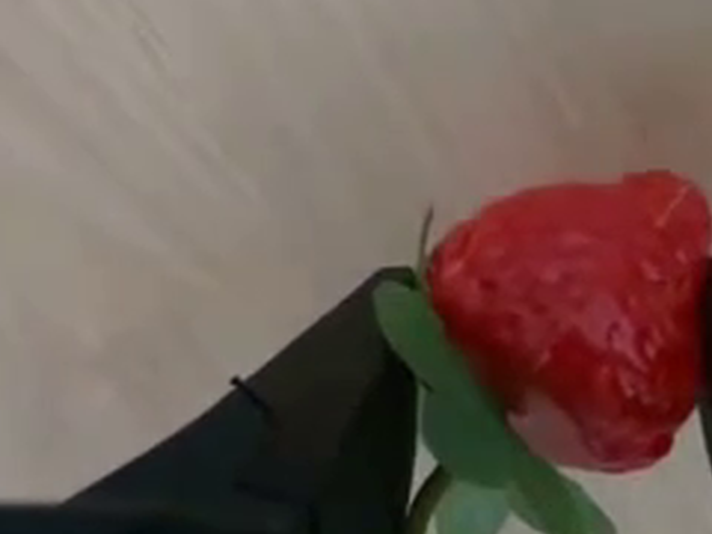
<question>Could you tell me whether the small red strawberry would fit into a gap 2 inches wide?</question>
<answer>yes</answer>
